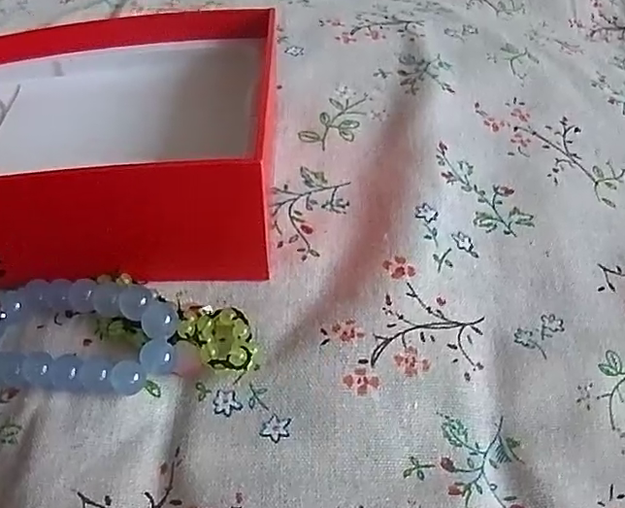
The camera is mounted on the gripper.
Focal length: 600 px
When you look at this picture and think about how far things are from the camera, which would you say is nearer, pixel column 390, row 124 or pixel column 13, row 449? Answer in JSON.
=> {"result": "pixel column 13, row 449"}
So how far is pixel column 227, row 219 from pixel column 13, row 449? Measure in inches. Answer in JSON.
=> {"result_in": 4.0}
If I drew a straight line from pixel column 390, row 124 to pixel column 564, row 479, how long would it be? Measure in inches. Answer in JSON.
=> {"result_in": 6.7}
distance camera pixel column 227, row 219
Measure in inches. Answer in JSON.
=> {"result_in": 7.3}
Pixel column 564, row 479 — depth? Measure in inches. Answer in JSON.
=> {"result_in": 6.8}
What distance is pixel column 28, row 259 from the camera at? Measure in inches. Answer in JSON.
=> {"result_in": 7.8}
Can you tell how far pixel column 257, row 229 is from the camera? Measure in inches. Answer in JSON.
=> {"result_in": 7.4}
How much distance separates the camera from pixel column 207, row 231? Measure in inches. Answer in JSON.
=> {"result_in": 7.4}
